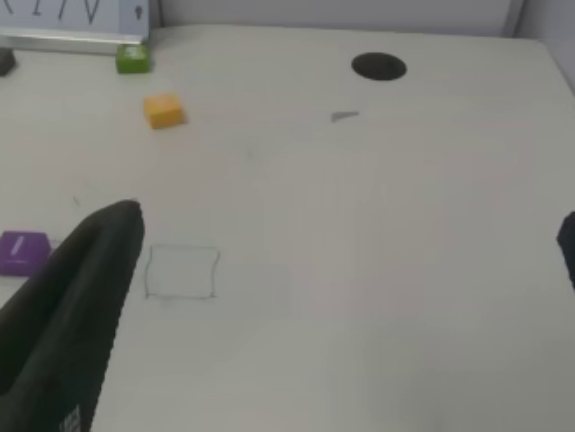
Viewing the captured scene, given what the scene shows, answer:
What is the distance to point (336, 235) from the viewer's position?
1.411 feet

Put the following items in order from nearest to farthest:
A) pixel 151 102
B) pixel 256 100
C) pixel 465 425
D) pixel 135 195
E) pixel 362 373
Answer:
pixel 465 425
pixel 362 373
pixel 135 195
pixel 151 102
pixel 256 100

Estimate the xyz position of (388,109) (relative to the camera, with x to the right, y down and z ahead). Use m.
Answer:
(0.099, -0.103, 0.557)

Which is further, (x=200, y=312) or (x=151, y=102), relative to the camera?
(x=151, y=102)

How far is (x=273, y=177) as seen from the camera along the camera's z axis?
477 mm

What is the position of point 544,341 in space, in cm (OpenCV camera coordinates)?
(16.8, 8.2, 36.1)

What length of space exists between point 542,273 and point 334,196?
0.17 m

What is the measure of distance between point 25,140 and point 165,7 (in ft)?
0.81

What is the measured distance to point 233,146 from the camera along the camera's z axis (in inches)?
19.93

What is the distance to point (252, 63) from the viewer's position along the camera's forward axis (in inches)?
24.06

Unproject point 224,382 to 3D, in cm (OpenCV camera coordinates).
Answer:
(-3.7, 10.0, 33.6)

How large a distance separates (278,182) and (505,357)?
22.3cm

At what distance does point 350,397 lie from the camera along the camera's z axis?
33.0cm

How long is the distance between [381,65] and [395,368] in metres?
0.37

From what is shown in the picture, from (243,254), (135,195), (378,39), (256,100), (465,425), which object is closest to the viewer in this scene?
(465,425)

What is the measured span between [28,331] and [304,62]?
22.15 inches

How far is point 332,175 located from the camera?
0.48m

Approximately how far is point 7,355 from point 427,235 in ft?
1.24

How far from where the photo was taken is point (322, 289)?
1.282 feet

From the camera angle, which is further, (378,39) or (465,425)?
(378,39)

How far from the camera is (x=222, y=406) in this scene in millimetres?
325

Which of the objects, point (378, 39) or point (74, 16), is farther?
point (378, 39)

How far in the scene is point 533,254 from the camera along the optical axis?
0.42 meters
